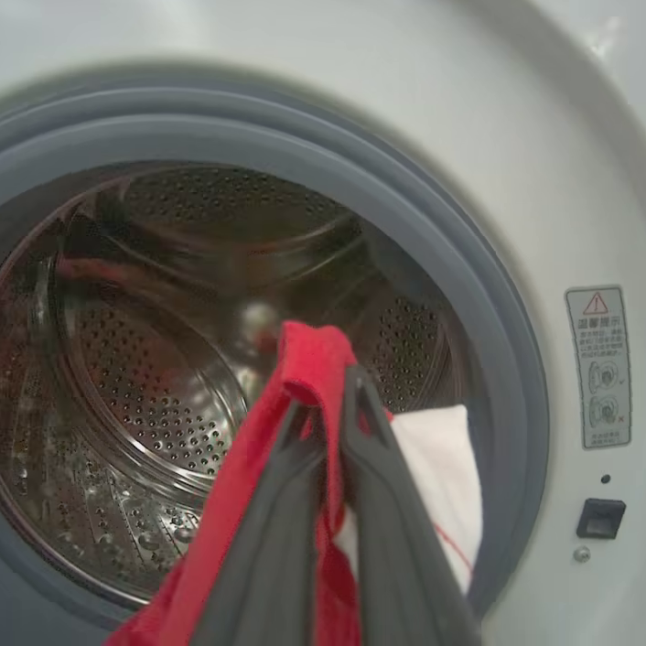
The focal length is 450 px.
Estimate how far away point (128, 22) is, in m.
0.175
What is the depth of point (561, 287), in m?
0.208
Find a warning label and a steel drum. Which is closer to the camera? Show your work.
Warning label: at (600, 368), depth ≈ 21.6 cm
Steel drum: at (153, 353), depth ≈ 56.1 cm
Comparison: 21.6 < 56.1
Closer: warning label
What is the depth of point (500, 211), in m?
0.199
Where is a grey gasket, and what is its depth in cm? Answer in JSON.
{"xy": [482, 290], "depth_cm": 20.4}
